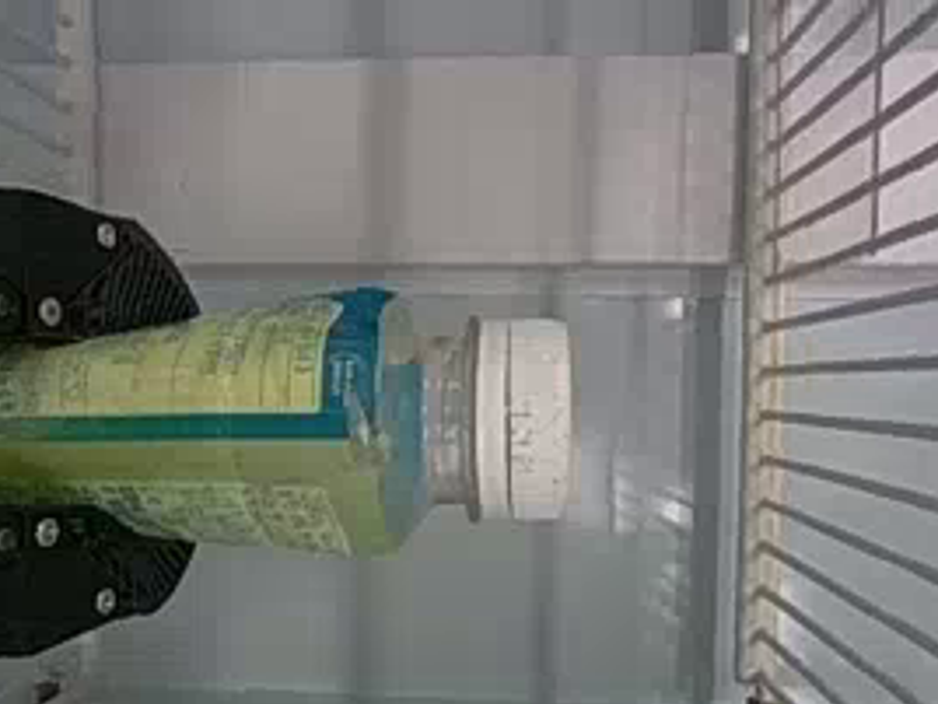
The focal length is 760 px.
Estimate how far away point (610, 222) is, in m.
0.31
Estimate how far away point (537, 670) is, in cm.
33.9
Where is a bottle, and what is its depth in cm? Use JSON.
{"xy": [281, 425], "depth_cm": 13.2}
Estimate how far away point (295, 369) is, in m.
0.13
